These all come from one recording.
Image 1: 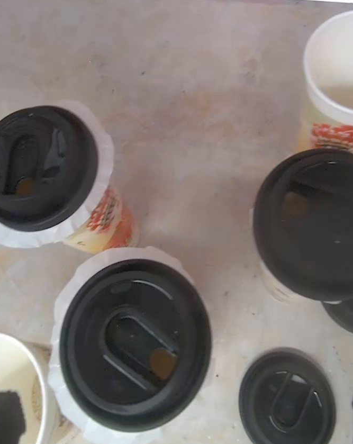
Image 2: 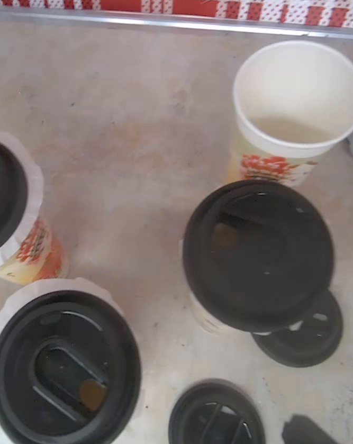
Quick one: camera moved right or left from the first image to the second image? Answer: right
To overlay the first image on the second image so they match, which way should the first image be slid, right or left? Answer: left
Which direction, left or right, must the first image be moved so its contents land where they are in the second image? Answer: left
